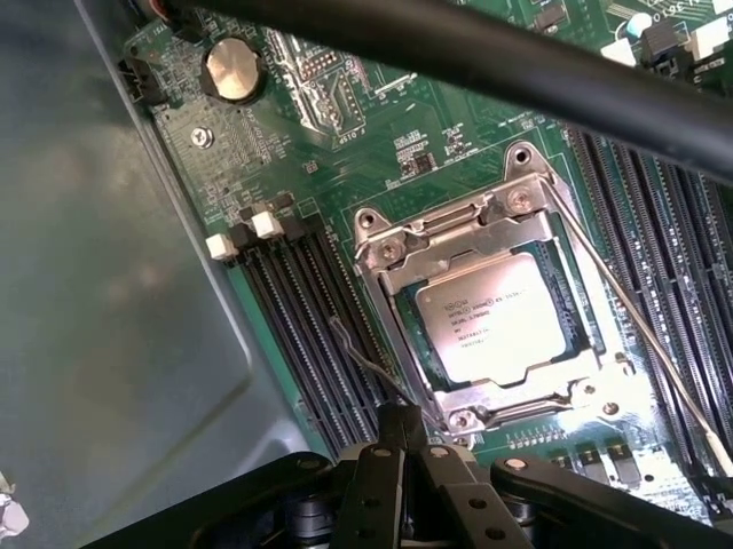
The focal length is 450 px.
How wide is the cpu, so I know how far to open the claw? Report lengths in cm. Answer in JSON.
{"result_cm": 4.2}
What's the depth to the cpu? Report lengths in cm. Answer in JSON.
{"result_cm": 15.2}
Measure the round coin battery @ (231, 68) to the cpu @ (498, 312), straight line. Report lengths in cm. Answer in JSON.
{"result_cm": 12.4}
